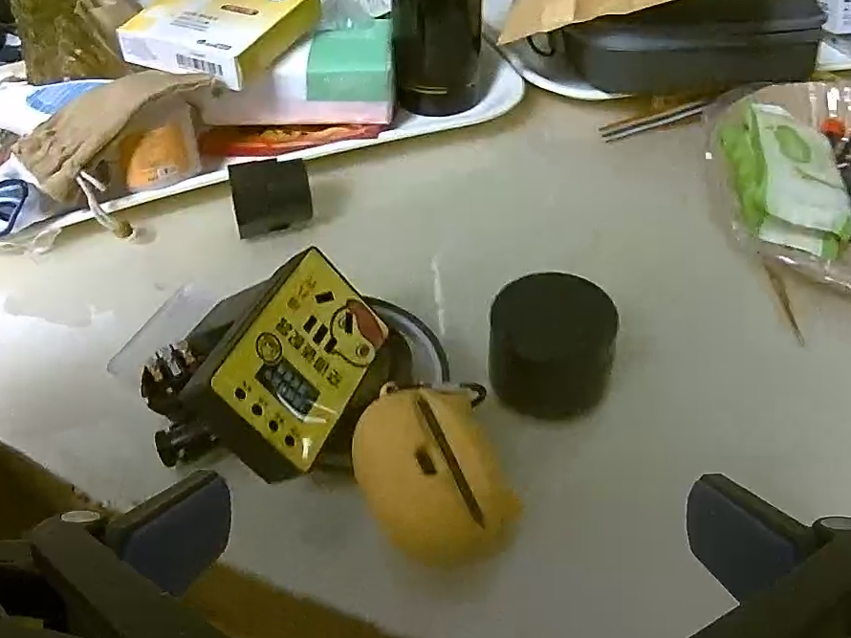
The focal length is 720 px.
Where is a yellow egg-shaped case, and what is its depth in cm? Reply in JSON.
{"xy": [434, 478], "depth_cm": 25.5}
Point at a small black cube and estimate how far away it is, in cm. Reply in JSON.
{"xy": [272, 195], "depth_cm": 40.2}
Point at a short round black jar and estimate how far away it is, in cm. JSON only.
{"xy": [555, 341], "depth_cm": 30.3}
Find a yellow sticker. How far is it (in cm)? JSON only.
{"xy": [287, 367], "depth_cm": 27.2}
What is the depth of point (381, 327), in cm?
31.6
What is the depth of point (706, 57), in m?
0.468
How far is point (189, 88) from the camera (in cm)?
40.9
